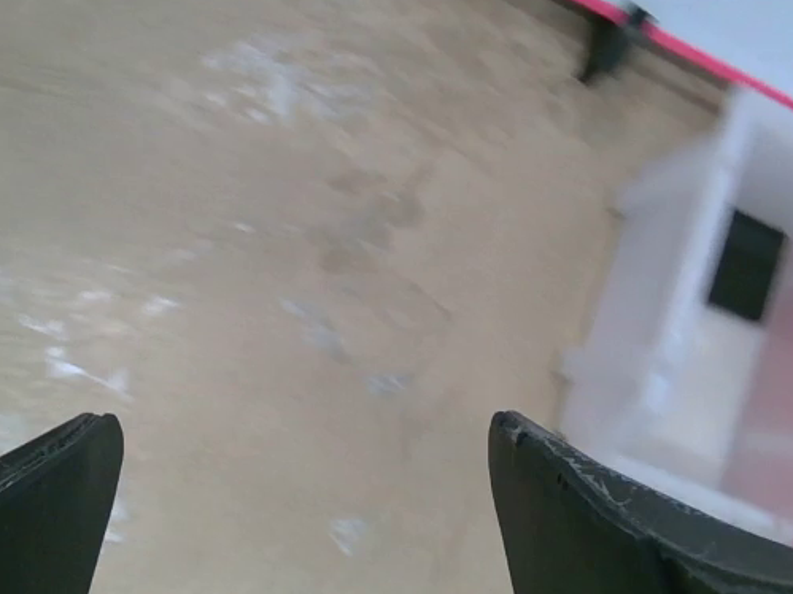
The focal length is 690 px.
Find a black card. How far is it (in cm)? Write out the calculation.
Position in the image: (747, 266)
Edges: (732, 313), (761, 223)
Apparent size = √((761 - 732)² + (313 - 223)²) = 95 px
True size ≈ 5.2 cm
Distance from the camera = focal length · true size / apparent size = 690 · 5.2 / 95 = 37.8 cm
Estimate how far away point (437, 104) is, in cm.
33.4
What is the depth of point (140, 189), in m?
0.30
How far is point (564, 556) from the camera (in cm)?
10.1
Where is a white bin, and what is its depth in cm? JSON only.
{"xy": [671, 339], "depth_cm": 26.6}
